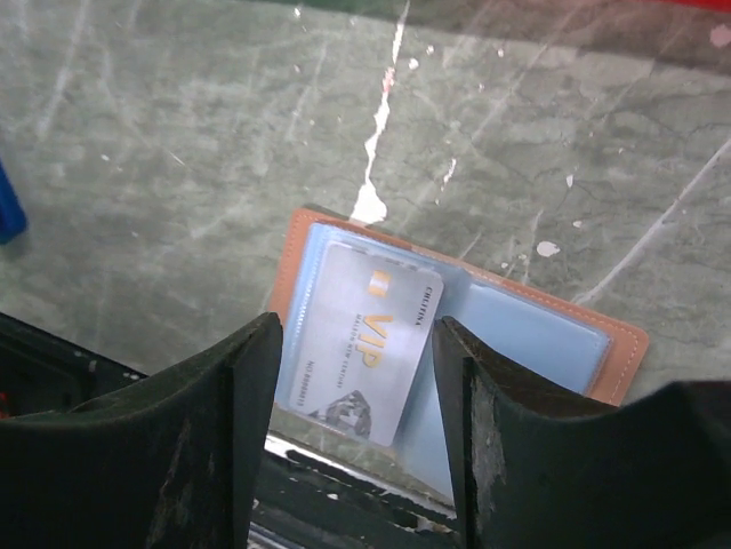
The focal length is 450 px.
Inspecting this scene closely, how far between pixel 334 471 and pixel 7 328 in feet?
0.76

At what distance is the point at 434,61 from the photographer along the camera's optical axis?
0.614ft

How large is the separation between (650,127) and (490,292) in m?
0.09

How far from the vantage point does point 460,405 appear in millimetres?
101

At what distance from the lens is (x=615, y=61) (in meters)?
0.17

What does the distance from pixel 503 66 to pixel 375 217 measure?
0.08 meters

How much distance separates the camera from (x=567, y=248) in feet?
0.61

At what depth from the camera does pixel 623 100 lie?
17.0 cm

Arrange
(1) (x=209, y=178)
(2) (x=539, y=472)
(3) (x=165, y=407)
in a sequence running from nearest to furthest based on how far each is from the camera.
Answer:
(2) (x=539, y=472) → (3) (x=165, y=407) → (1) (x=209, y=178)

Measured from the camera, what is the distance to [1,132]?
0.26 metres

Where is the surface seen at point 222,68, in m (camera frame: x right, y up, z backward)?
(-0.073, 0.098, -0.216)

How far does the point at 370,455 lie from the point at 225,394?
6.02 inches

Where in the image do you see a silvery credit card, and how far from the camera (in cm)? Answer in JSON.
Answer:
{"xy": [368, 340], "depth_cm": 20.4}

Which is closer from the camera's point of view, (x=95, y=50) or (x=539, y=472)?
(x=539, y=472)

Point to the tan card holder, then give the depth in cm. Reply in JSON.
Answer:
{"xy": [623, 349], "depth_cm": 18.4}

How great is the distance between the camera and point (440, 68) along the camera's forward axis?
0.19 m

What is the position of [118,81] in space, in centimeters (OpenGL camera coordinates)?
(-13.5, 10.0, -23.4)

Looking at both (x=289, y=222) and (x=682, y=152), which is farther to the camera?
(x=289, y=222)

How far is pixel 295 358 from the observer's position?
0.22 metres
